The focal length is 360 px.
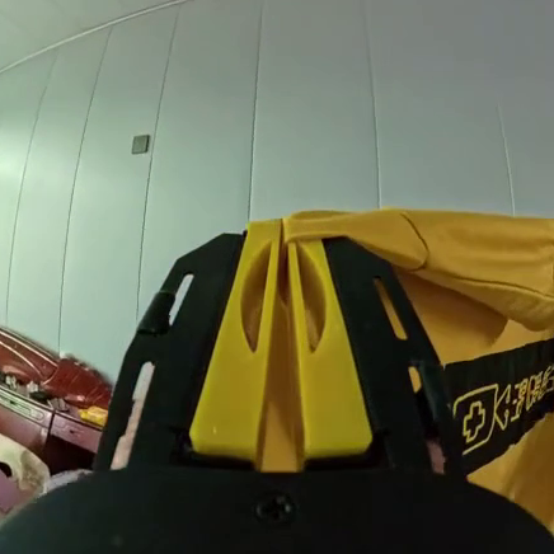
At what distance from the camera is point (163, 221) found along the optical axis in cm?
188.0

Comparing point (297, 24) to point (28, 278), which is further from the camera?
point (28, 278)

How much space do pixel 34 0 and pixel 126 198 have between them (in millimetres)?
1834

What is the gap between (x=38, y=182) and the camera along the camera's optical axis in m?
2.197

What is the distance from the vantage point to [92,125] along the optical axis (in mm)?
2079

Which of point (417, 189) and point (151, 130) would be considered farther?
point (151, 130)

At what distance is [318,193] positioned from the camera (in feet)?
5.466

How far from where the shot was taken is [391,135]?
1578mm

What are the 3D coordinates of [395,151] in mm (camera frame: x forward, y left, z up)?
(1572, -566, 580)

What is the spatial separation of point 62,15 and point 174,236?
6.905 ft

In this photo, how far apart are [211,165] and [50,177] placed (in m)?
1.309

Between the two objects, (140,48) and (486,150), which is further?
(140,48)

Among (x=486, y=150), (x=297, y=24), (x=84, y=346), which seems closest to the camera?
(x=486, y=150)

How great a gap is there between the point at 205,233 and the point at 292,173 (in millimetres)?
538

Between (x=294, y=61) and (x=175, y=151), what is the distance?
0.833m

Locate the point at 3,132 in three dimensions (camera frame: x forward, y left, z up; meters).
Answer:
(2.416, 2.412, 1.180)

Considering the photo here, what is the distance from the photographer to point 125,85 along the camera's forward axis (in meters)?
2.023

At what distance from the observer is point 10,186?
230.8 cm

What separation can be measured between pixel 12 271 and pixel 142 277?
1.267 metres

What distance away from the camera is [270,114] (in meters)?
1.746

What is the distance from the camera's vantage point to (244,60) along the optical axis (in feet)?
5.907

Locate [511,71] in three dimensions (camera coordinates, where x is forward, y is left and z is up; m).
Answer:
(1.403, -1.218, 1.007)

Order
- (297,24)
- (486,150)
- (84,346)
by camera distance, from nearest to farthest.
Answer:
(486,150) < (297,24) < (84,346)
